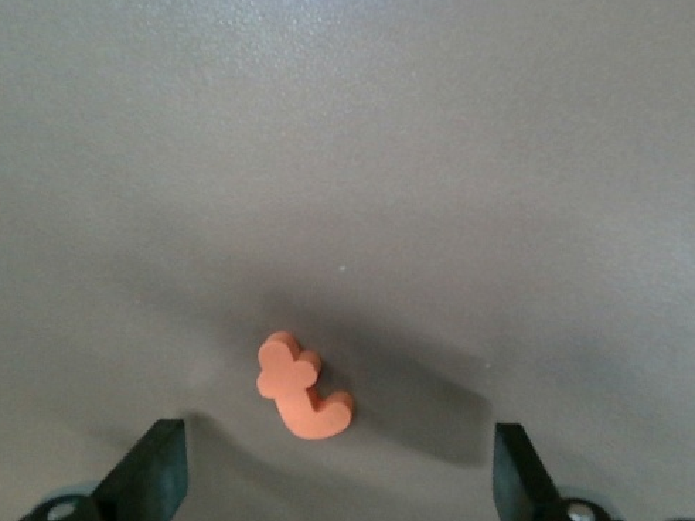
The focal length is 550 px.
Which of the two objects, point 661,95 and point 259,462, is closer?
point 661,95

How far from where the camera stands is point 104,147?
146 mm

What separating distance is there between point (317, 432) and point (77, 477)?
73mm

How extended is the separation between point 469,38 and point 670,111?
5.5 centimetres

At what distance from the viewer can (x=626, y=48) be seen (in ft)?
0.435

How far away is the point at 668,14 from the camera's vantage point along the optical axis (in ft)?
0.427

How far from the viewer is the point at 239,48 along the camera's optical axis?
0.139m

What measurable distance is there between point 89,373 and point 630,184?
0.156 meters

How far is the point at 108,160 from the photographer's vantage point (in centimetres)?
14.7

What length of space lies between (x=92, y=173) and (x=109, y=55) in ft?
0.101

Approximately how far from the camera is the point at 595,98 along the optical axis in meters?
0.135

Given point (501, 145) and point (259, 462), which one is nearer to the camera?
point (501, 145)

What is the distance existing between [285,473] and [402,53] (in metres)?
0.120

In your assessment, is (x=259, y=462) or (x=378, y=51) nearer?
(x=378, y=51)

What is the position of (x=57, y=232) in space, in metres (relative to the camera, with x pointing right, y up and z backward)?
(-0.078, 0.008, -0.152)

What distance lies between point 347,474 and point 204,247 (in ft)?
0.249

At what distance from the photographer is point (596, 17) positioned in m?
0.132

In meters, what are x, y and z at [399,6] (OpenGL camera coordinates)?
(0.013, 0.064, -0.135)

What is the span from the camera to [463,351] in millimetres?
150

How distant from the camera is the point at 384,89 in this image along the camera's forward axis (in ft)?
0.455

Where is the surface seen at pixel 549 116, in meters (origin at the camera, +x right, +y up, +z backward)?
(0.052, 0.037, -0.137)
